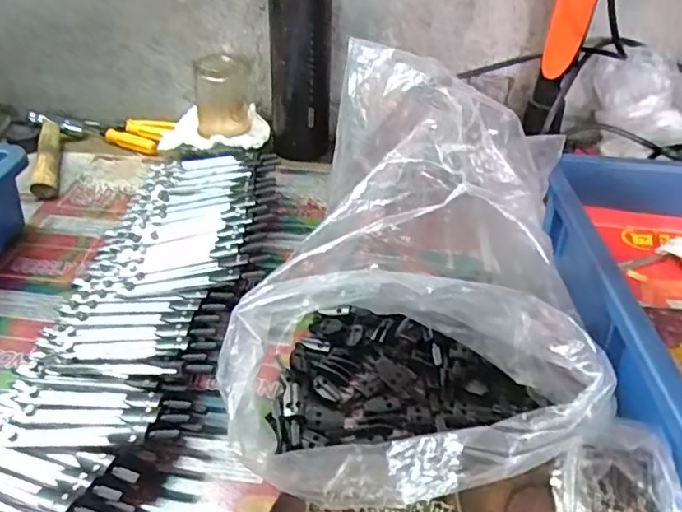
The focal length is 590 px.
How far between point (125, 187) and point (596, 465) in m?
0.48

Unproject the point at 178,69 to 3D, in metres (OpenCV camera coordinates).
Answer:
(-0.185, -0.213, 0.664)

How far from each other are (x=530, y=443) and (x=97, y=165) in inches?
20.07

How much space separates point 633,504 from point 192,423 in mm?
254

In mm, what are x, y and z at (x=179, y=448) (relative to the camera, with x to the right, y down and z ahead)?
(-98, 117, 353)

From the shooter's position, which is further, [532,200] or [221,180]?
[221,180]

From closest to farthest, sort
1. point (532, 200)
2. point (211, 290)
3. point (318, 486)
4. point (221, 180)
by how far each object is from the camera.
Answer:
point (318, 486) → point (532, 200) → point (211, 290) → point (221, 180)

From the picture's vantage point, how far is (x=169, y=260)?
1.493 ft

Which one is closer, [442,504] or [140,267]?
[442,504]

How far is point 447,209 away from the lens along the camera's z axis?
365 millimetres

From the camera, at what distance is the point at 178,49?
0.65 m

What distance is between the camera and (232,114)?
0.65 meters

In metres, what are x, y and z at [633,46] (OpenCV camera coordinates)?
(0.302, -0.217, 0.631)

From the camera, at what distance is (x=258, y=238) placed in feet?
1.53

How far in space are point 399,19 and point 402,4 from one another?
15 mm

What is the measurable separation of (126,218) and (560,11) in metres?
0.46

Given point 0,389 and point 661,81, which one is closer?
point 0,389

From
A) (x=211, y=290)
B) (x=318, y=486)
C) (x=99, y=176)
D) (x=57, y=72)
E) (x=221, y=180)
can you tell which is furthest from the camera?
(x=57, y=72)

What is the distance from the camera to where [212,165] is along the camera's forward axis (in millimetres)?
582

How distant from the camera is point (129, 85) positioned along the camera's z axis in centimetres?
68.5

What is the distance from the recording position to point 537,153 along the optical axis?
0.46 m

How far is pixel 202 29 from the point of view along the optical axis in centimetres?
63.8

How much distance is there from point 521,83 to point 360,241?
15.92 inches
